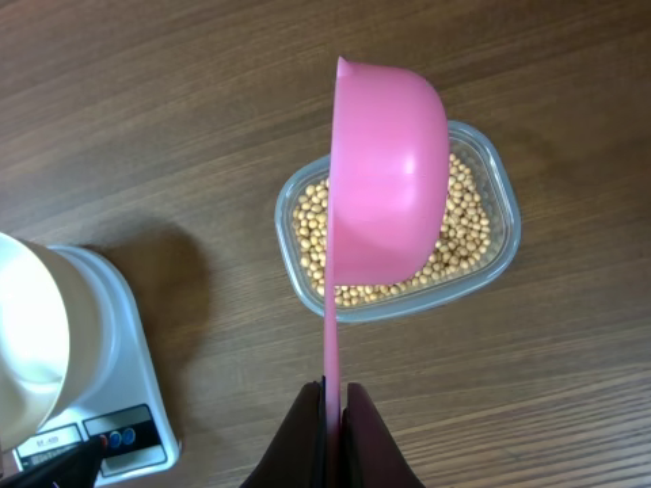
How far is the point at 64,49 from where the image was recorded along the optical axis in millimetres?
441

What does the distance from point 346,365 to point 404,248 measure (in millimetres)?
284

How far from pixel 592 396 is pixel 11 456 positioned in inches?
20.67

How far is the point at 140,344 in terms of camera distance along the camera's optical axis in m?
0.39

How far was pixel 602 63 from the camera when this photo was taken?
345 mm

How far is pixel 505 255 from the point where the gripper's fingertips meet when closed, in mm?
224

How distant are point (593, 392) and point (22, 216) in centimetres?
53.9

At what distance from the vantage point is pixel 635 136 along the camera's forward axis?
0.34 meters

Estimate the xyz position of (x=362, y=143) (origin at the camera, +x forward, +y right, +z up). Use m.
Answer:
(0.101, 0.009, 0.023)

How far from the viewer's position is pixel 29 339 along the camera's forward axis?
38.5cm

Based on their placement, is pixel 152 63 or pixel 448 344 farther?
pixel 152 63

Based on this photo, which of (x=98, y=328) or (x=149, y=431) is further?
(x=149, y=431)

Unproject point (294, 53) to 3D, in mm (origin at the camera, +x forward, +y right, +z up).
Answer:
(395, -27, 172)

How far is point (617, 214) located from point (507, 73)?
0.470 ft

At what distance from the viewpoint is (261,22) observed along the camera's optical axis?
0.40m

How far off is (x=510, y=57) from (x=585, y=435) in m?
0.31

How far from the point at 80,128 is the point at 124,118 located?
0.156 feet

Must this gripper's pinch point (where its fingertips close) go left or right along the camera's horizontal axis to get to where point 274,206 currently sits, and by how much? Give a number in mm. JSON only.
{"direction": "left", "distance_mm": 46}

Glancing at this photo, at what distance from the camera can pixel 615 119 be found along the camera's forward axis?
0.34m

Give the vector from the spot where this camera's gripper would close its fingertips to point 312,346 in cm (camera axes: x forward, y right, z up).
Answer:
(28.3, -1.3, -5.3)

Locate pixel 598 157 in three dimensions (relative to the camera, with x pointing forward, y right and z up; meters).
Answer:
(0.342, 0.217, 0.068)

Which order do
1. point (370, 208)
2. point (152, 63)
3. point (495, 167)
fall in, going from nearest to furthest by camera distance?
1. point (370, 208)
2. point (495, 167)
3. point (152, 63)

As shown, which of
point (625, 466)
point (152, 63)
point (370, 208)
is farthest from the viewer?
point (152, 63)

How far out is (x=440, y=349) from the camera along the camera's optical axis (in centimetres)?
35.8

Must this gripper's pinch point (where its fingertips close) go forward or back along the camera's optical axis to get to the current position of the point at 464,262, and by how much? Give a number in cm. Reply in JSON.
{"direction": "forward", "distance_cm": 22.3}

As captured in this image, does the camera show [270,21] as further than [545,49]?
Yes

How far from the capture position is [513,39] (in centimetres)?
36.0
